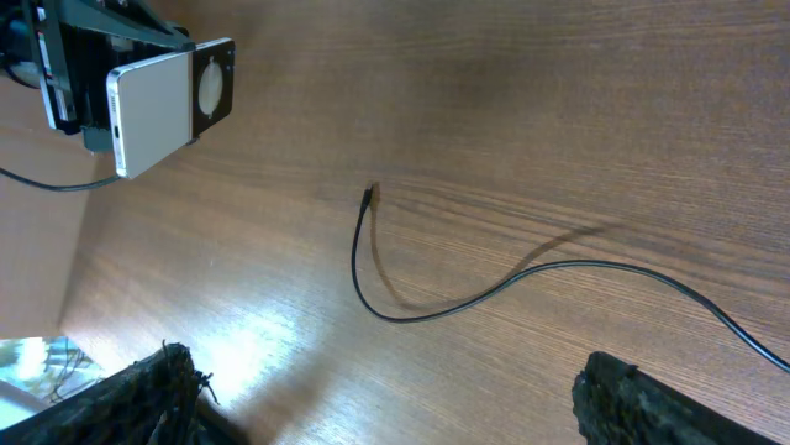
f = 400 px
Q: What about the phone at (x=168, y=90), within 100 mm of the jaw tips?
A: Nope.
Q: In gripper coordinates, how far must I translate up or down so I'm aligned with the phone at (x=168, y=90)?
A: Up 38 mm.
